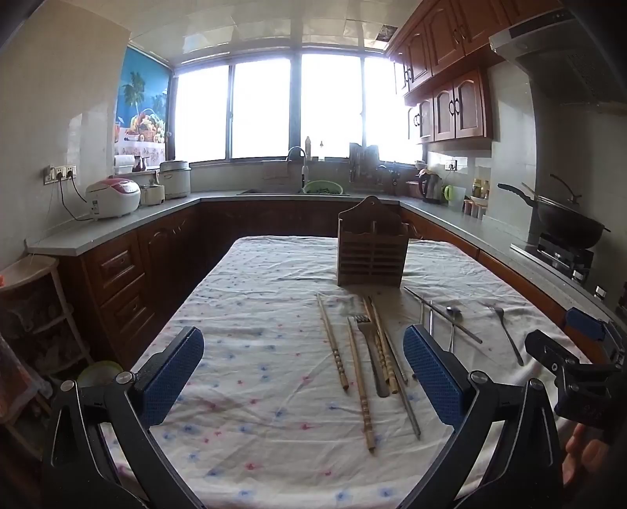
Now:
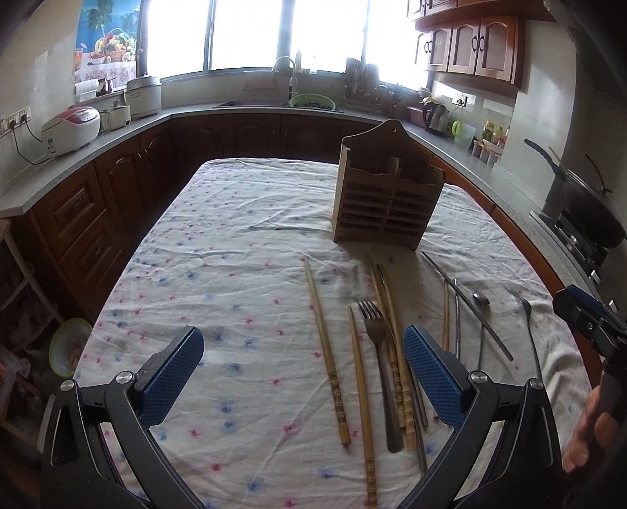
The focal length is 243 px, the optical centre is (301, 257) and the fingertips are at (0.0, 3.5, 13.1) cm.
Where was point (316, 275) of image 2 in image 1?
[324, 303]
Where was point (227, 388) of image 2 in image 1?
[265, 358]
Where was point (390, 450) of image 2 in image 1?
[379, 395]
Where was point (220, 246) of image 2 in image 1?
[258, 288]
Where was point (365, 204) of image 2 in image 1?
[356, 255]
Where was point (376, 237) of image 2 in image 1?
[367, 280]
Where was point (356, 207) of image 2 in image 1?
[350, 258]
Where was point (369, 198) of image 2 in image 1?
[358, 251]
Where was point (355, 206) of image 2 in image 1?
[349, 258]
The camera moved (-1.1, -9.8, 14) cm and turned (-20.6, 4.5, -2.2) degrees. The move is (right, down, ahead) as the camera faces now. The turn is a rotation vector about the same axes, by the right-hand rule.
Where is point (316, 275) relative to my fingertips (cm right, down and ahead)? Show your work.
Match in image 1: (324, 303)
Lens distortion: small
Corrected for the turn = (324, 303) rotated by (20.6, -4.5, 2.2) degrees = (305, 215)
Shift in y = 215 - 275 = -60 px
Pixels from centre = 215 - 257 = -42 px
Depth = (focal length · move down - pixels from centre · move ahead) / shift = (243 · (-9.8) - (-42) · 14) / (-60) = (-2381.4 - (-588)) / (-60) = -1793.4 / (-60) = 29.9 cm
Right of the camera = (x - centre x) · depth / focal length = (316 - 301) · 29.9 / 243 = 1.8 cm
Down from the camera = (y - centre y) · depth / focal length = (275 - 257) · 29.9 / 243 = 2.2 cm
From the fingertips = (right, down, depth) - fingertips = (1.8, 2.2, 29.9) - (0.0, 3.5, 13.1) = (1.8, -1.3, 16.8) cm
Between the fingers? no
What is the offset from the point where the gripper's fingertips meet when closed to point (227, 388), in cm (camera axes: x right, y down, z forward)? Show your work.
Match in image 1: (265, 358)
Lens distortion: too large to triangulate
Depth ≈ 18.5 cm
Right of the camera ≈ -6.6 cm
Down from the camera ≈ 11.6 cm
From the fingertips = (right, down, depth) - fingertips = (-6.6, 11.6, 18.5) - (0.0, 3.5, 13.1) = (-6.6, 8.1, 5.4) cm
Between the fingers? no
